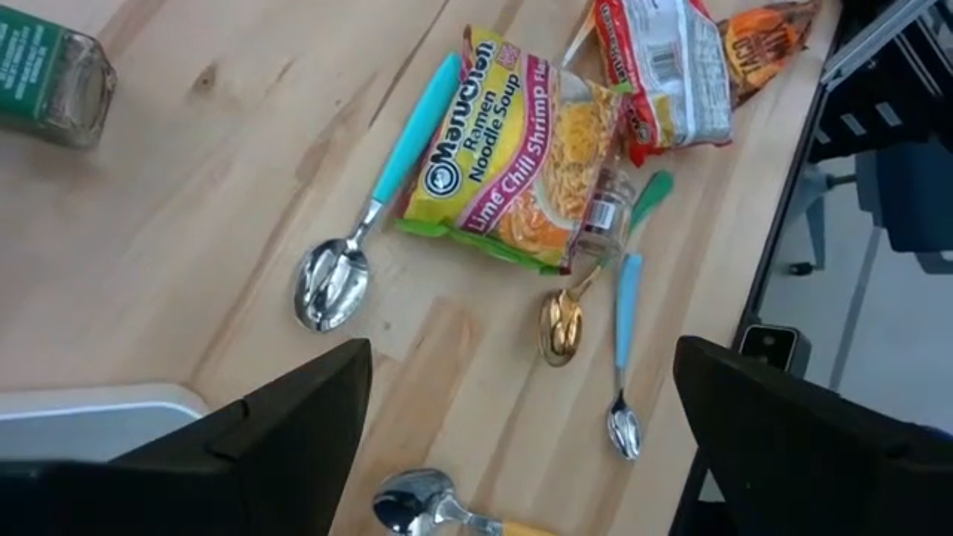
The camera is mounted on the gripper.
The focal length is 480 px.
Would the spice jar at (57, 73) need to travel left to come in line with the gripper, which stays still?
No.

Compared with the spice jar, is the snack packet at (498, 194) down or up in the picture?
Down.

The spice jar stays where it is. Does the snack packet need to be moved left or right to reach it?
Left.

